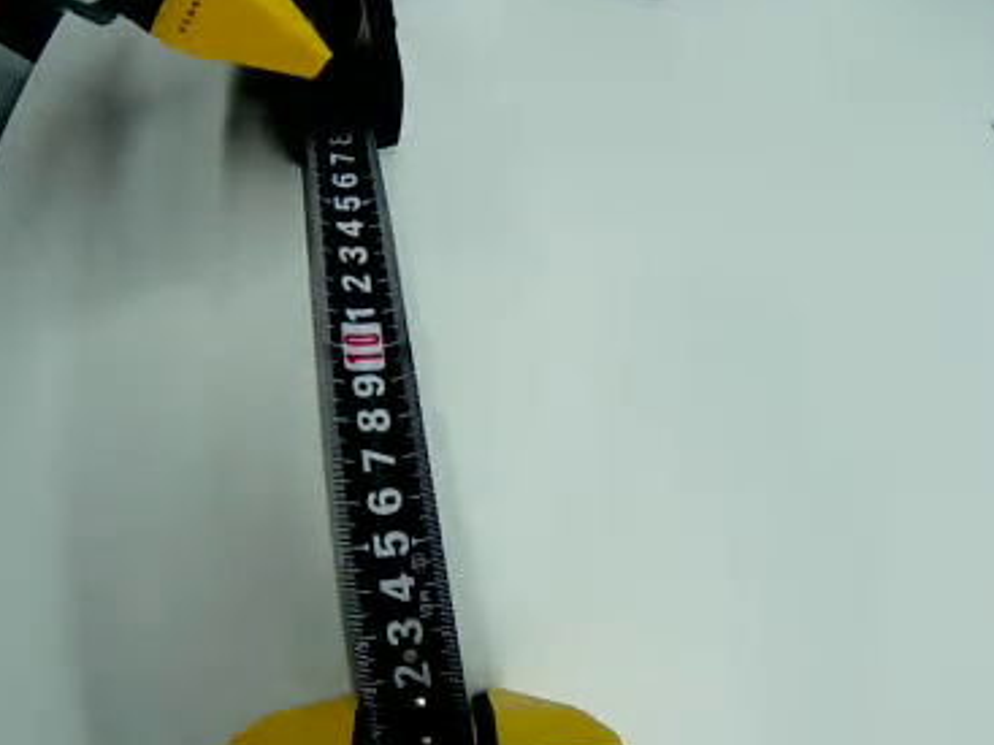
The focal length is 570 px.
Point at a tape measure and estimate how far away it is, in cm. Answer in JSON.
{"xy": [415, 724], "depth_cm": 10.6}
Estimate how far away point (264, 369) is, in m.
0.15
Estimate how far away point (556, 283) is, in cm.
15.7
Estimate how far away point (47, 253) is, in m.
0.18
